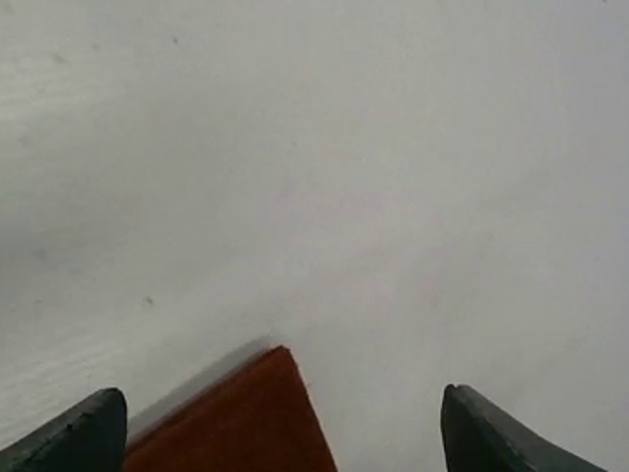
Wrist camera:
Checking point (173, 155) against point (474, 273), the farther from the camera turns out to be point (474, 273).
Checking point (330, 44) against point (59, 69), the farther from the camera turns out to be point (330, 44).
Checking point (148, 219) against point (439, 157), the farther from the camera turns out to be point (439, 157).
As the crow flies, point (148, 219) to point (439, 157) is 16.4cm.
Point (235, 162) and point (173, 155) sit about 2.7cm from each other.
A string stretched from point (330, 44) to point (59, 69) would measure 12.0cm.
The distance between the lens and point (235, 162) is 26.5cm.
